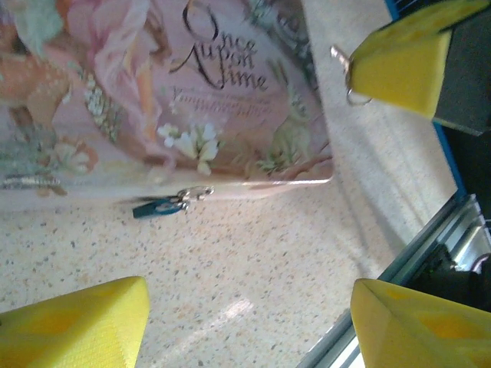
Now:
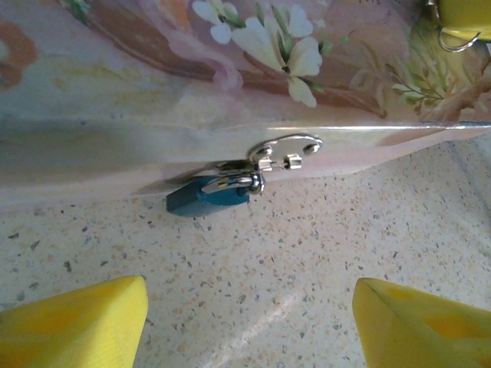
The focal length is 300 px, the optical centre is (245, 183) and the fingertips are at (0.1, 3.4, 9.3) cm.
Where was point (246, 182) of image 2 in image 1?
[178, 205]
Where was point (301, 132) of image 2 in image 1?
[202, 186]
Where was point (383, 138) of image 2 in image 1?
[250, 187]
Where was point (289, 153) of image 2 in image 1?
[199, 193]
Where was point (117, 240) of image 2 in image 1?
[103, 231]
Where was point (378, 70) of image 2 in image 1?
[249, 153]
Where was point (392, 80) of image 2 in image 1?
[256, 159]
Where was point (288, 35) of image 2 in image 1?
[201, 140]
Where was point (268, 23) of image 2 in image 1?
[192, 134]
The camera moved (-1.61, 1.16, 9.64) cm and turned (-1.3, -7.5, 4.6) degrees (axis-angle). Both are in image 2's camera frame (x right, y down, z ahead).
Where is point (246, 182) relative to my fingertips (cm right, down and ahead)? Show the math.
In image 1: (178, 205)
Lens distortion: small
Corrected for the turn = (178, 205) rotated by (1.3, 7.5, -4.6) degrees = (220, 201)
Disparity in x = 220 - 246 = -26 px
Pixels from centre = 220 - 245 = -25 px
Depth = (focal length * move right - pixels from centre * move ahead) / disparity = (300 * (-1.61) - (-25) * 9.64) / (-26) = (-483 - (-241)) / (-26) = -242 / (-26) = 9.3 cm
Right of the camera = (x - centre x) * depth / focal length = (246 - 245) * 9.3 / 300 = 0.0 cm
Down from the camera = (y - centre y) * depth / focal length = (182 - 183) * 9.3 / 300 = 0.0 cm
From the fingertips = (right, down, depth) - fingertips = (0.0, 0.0, 9.3) - (0.1, 3.4, 9.3) = (-0.1, -3.4, 0.0) cm
Between the fingers? no
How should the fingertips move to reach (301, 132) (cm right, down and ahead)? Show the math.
In image 1: (202, 186)
Lens distortion: small
Corrected for the turn = (202, 186) rotated by (1.3, 7.5, -4.6) degrees = (242, 181)
Disparity in x = 242 - 301 = -59 px
Pixels from centre = 242 - 245 = -3 px
Depth = (focal length * move right - pixels from centre * move ahead) / disparity = (300 * (-1.61) - (-3) * 9.64) / (-59) = (-483 - (-28.92)) / (-59) = -454.08 / (-59) = 7.7 cm
Right of the camera = (x - centre x) * depth / focal length = (301 - 245) * 7.7 / 300 = 1.4 cm
Down from the camera = (y - centre y) * depth / focal length = (132 - 183) * 7.7 / 300 = -1.3 cm
From the fingertips = (right, down, depth) - fingertips = (1.4, -1.3, 7.7) - (0.1, 3.4, 9.3) = (1.3, -4.7, -1.6) cm
Between the fingers? no
